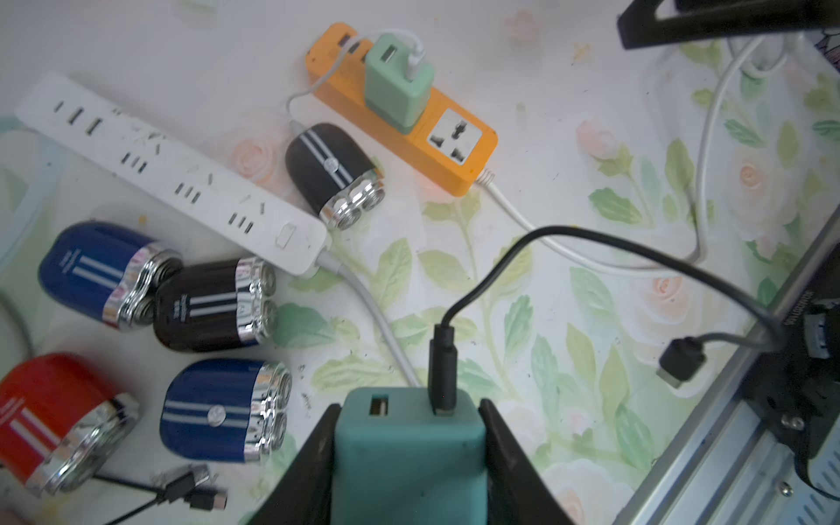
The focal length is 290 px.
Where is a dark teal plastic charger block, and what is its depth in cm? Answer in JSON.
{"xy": [409, 463], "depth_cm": 7.4}
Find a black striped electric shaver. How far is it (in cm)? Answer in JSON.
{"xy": [334, 168], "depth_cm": 20.9}
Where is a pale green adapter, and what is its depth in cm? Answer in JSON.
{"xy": [395, 85], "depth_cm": 18.1}
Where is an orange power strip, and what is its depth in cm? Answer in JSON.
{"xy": [411, 145], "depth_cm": 22.4}
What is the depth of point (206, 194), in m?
0.20
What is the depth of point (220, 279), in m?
0.19
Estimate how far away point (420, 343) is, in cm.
22.6
